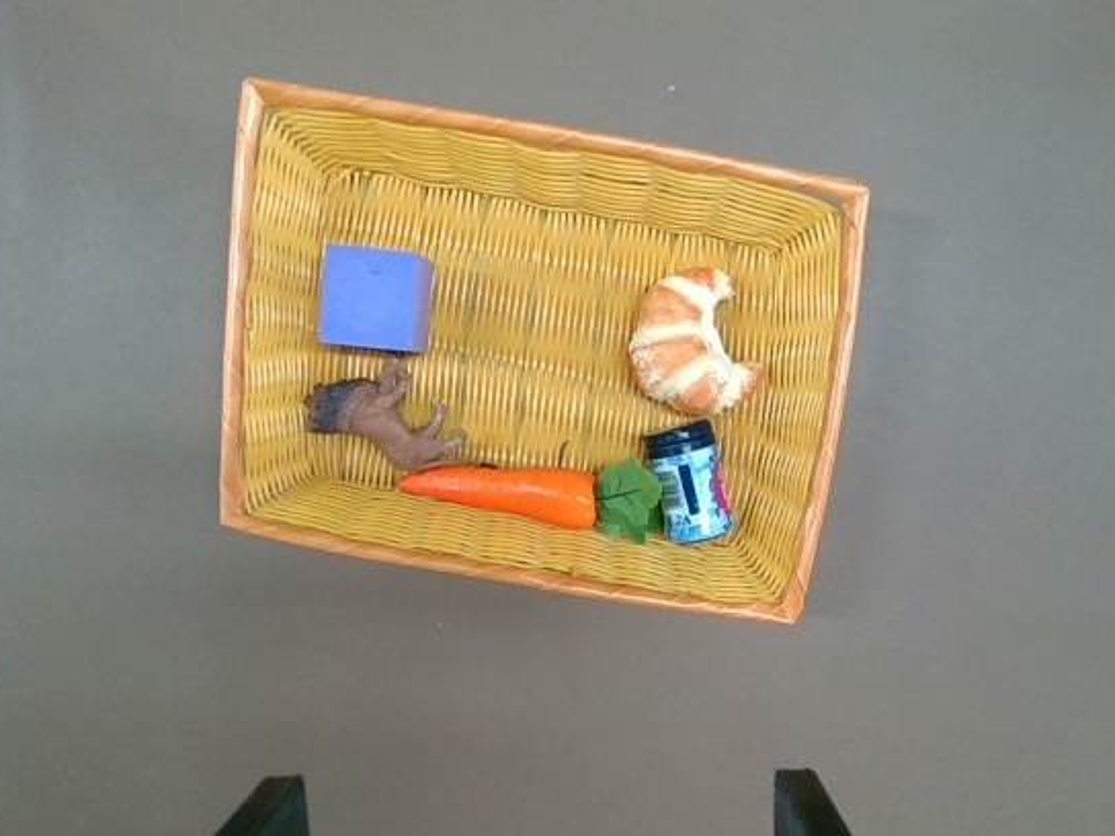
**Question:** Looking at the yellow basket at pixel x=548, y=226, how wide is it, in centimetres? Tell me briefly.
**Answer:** The physical width of the yellow basket at pixel x=548, y=226 comes out to 39.9 cm.

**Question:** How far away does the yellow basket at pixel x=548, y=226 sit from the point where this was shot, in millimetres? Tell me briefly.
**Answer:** The distance from the camera to the yellow basket at pixel x=548, y=226 is 557 mm.

